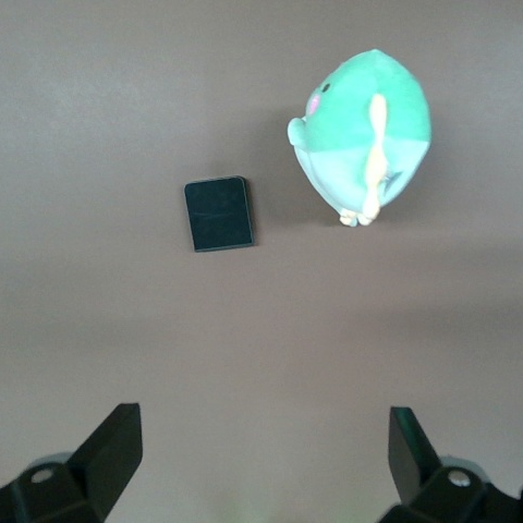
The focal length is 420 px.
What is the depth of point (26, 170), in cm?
50.4
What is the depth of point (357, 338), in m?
0.55
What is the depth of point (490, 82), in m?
0.47
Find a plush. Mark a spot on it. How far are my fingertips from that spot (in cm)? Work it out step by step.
Where the fingertips would meet: at (269, 416), depth ≈ 16.4 cm
Plush: at (365, 136), depth ≈ 31.5 cm
Ahead = object depth − fingertip depth = 31.5 − 16.4 = 15.1 cm
Right of the fingertips ≈ 6.2 cm
Down from the fingertips ≈ -15.4 cm
Distance = √(ahead² + right² + down²) = √(15.1² + 6.2² + (-15.4)²) = 22.4 cm
